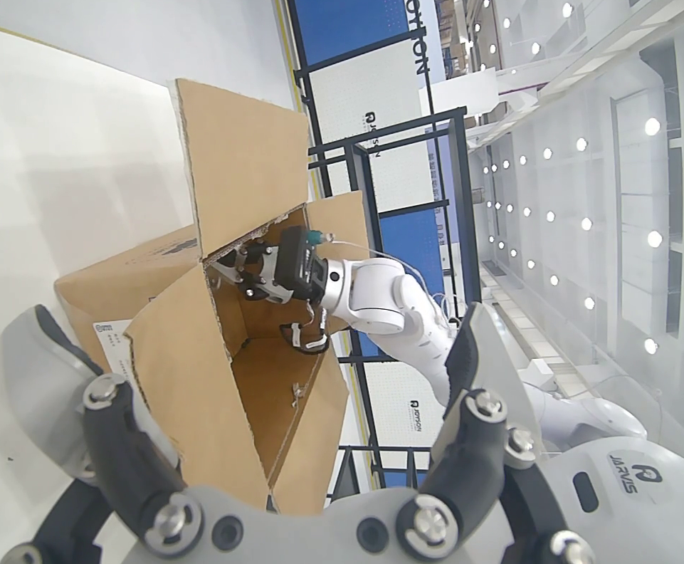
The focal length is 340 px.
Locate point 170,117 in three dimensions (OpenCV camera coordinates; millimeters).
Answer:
(-247, -240, 469)

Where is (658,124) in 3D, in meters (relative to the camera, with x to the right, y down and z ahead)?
(3.379, -1.672, 3.772)

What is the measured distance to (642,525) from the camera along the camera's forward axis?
0.39 metres

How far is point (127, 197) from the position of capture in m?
0.38

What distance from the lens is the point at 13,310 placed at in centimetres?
24.2

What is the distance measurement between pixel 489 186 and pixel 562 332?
2.77 m

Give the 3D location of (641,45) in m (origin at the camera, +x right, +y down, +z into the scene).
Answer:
(3.118, -2.453, 3.607)

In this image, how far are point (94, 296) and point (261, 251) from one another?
8.32 inches

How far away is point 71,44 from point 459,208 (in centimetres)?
135.6

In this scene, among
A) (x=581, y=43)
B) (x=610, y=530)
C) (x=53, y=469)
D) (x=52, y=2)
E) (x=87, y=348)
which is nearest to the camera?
(x=53, y=469)

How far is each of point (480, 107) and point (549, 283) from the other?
10.512ft

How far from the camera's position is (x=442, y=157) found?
306.9cm

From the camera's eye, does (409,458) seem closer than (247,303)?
No

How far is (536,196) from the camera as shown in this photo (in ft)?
19.45

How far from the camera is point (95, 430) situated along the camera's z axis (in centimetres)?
7.0

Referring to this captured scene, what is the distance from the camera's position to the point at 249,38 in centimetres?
222.2

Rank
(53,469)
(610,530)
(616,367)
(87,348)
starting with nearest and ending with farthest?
(53,469) → (87,348) → (610,530) → (616,367)

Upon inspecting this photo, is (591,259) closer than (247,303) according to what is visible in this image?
No

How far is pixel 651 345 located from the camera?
4.33 metres

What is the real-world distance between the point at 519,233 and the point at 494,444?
7.07 m

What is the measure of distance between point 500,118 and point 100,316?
21.260ft

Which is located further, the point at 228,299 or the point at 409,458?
the point at 409,458

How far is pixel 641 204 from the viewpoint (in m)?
4.17
